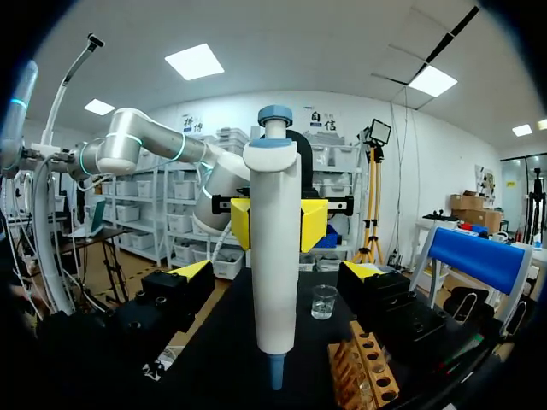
Depth estimate for the spot at pixel x=397, y=235, please.
A: 8.8 m
B: 4.4 m
C: 2.2 m
D: 1.1 m
C
Depth estimate for the spot at pixel x=370, y=108, please.
A: 1.1 m
B: 2.2 m
C: 4.4 m
B
Depth estimate for the spot at pixel x=260, y=75, please.
A: 3.5 m
B: 2.0 m
B
Depth estimate for the spot at pixel x=200, y=125, please.
A: 5.4 m
B: 2.5 m
B
Depth estimate for the spot at pixel x=299, y=101, please.
A: 1.4 m
B: 2.3 m
B
Depth estimate for the spot at pixel x=380, y=97, please.
A: 2.1 m
B: 1.2 m
C: 0.7 m
A
What is the depth value of the spot at pixel x=346, y=97?
A: 4.5 m
B: 2.3 m
C: 0.6 m
D: 1.1 m
B
